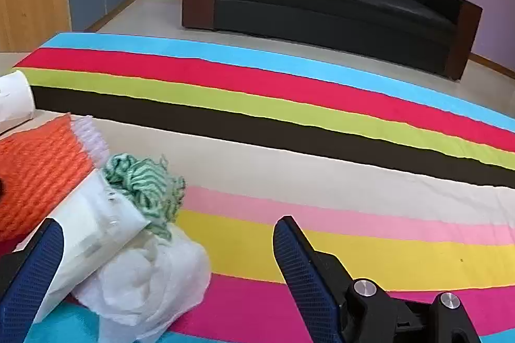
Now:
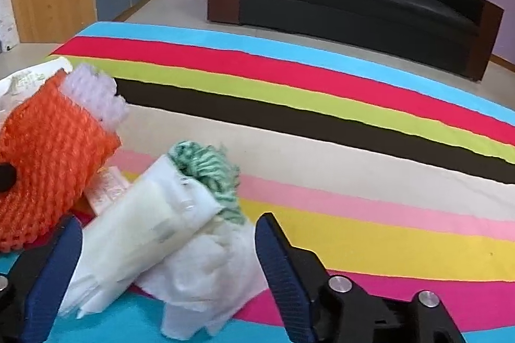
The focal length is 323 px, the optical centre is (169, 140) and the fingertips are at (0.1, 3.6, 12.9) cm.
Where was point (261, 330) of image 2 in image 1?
out of view
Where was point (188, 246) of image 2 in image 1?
[115, 260]
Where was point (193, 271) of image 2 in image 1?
[121, 285]
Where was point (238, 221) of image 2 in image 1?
[165, 236]
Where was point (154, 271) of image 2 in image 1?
[88, 283]
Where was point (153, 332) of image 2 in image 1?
out of view
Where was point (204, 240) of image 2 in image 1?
[132, 254]
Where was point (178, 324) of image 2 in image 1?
[113, 336]
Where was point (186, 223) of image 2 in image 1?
[111, 238]
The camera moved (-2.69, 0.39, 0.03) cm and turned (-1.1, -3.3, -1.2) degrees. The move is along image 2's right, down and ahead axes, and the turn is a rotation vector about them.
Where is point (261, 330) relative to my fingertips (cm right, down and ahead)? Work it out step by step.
Match in image 1: out of view, so can't triangulate
Estimated depth ≈ 15.0 cm
Right of the camera ≈ 5.0 cm
Down from the camera ≈ 10.4 cm
From the fingertips = (right, down, depth) - fingertips = (5.0, 10.4, 15.0) - (0.1, 3.6, 12.9) = (4.9, 6.8, 2.1) cm
Between the fingers? no
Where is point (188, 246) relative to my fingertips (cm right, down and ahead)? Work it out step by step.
Match in image 1: (115, 260)
Lens distortion: too large to triangulate
Estimated depth ≈ 14.9 cm
Right of the camera ≈ 0.9 cm
Down from the camera ≈ 5.1 cm
From the fingertips = (right, down, depth) - fingertips = (0.9, 5.1, 14.9) - (0.1, 3.6, 12.9) = (0.8, 1.5, 2.0) cm
Between the fingers? no
